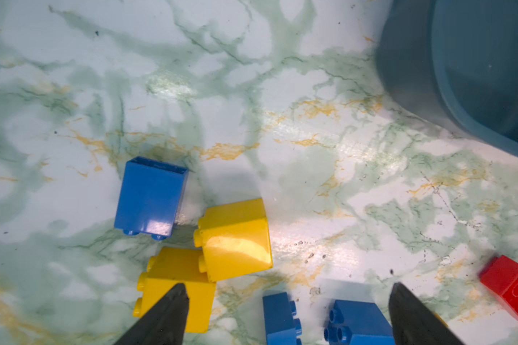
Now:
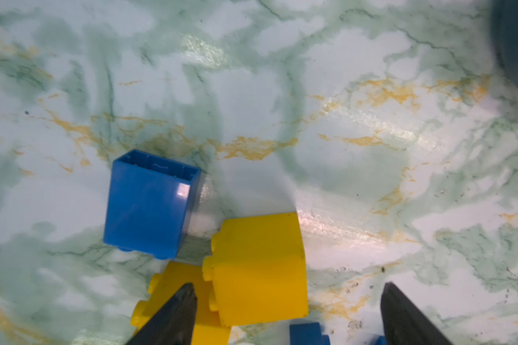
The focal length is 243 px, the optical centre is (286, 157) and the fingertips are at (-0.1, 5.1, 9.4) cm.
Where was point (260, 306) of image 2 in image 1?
[237, 263]
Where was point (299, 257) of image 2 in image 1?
[265, 230]
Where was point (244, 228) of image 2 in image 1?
[223, 210]
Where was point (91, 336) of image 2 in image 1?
[90, 325]
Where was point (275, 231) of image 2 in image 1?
[246, 210]
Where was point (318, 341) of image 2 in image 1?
[287, 307]
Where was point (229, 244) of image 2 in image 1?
[212, 220]
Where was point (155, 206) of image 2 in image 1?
[156, 195]
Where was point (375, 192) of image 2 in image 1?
[317, 179]
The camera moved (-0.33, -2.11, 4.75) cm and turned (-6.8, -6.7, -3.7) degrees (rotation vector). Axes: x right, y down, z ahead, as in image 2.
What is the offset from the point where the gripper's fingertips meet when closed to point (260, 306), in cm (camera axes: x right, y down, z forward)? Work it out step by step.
Same point in image 1: (237, 263)
Lens distortion: small
Corrected for the turn = (237, 263) rotated by (6.8, 6.7, 3.7) degrees = (262, 226)
Shift in y = 226 - 306 = -80 px
Pixels from centre = 226 - 157 = 69 px
Depth = (focal length * move down - pixels from centre * move ahead) / shift = (243 * (-2.11) - 69 * 4.75) / (-80) = (-512.73 - 327.75) / (-80) = -840.48 / (-80) = 10.5 cm
Right of the camera ~ -1.1 cm
Down from the camera ~ 6.0 cm
From the fingertips = (right, down, depth) - fingertips = (-1.1, 6.0, 10.5) - (-0.1, 5.1, 9.4) = (-1.0, 0.9, 1.1) cm
Between the fingers? maybe
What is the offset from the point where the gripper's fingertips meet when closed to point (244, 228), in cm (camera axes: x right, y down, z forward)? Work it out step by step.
Same point in image 1: (223, 210)
Lens distortion: small
Corrected for the turn = (223, 210) rotated by (6.8, 6.7, 3.7) degrees = (251, 176)
Shift in y = 176 - 228 = -52 px
Pixels from centre = 176 - 157 = 19 px
Depth = (focal length * move down - pixels from centre * move ahead) / shift = (243 * (-2.11) - 19 * 4.75) / (-52) = (-512.73 - 90.25) / (-52) = -602.98 / (-52) = 11.6 cm
Right of the camera ~ -2.0 cm
Down from the camera ~ 3.2 cm
From the fingertips = (right, down, depth) - fingertips = (-2.0, 3.2, 11.6) - (-0.1, 5.1, 9.4) = (-1.9, -1.9, 2.2) cm
Between the fingers? no
